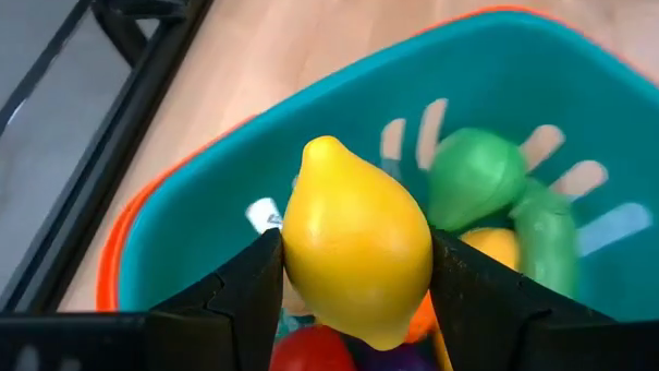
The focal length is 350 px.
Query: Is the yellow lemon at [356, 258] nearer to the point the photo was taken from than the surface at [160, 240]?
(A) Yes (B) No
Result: A
